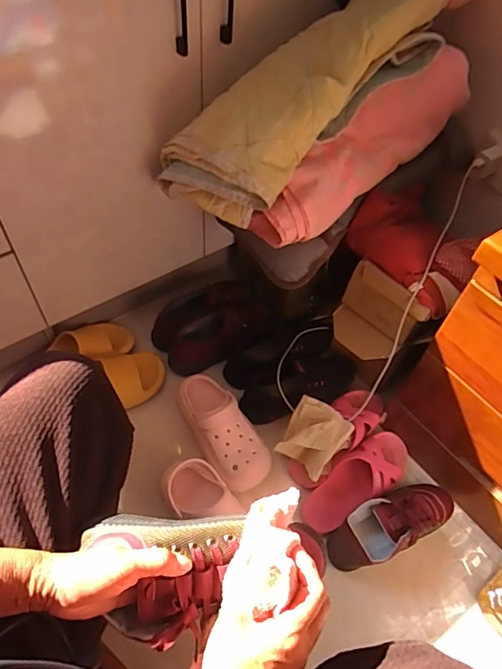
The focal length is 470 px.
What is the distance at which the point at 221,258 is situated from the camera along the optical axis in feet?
3.865

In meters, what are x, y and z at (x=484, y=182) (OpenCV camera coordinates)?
(0.453, -0.293, 0.982)

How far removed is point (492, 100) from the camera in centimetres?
94.2

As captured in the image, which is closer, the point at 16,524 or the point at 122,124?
the point at 16,524

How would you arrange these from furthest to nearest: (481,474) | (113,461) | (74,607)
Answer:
(481,474) > (113,461) > (74,607)

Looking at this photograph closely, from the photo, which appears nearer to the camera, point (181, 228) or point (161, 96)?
point (161, 96)

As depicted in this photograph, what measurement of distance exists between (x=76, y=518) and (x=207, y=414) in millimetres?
429

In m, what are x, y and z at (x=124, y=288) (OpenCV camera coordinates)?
(-0.274, -0.097, 1.013)

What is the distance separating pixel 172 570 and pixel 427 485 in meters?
0.650

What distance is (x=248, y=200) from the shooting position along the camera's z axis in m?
0.747

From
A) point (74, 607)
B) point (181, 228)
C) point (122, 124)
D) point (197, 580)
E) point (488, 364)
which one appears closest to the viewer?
point (74, 607)

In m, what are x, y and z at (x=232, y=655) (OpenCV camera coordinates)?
(-0.014, 0.240, 0.333)

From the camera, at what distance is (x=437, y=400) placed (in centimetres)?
95.2

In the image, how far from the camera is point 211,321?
1019mm

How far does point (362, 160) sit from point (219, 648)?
0.737 metres

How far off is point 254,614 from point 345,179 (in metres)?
0.660

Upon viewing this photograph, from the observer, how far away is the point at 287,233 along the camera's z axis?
0.774m

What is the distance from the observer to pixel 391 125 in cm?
81.0

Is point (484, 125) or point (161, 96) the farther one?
point (484, 125)

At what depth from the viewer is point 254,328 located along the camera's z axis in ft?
3.382

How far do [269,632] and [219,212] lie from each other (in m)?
0.614

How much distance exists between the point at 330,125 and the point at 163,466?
2.168 feet

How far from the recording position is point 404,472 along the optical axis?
2.960ft
